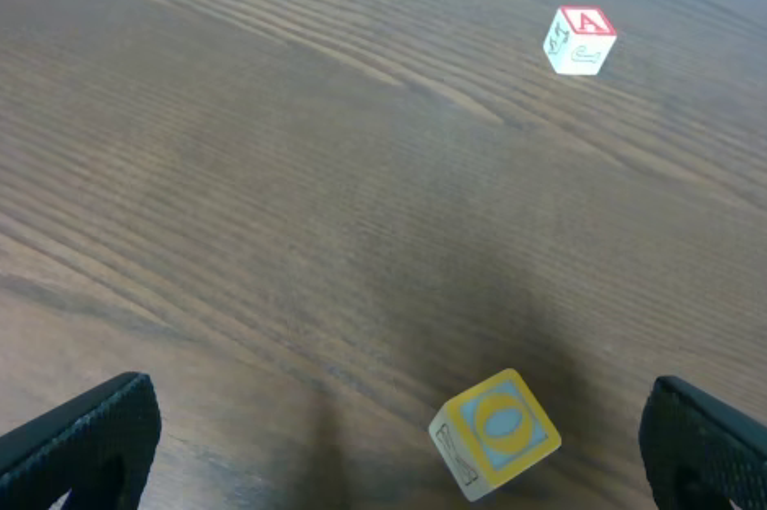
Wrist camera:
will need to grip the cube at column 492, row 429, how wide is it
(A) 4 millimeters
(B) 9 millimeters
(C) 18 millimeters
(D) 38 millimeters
D
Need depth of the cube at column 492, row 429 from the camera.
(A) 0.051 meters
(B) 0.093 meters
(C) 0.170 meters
C
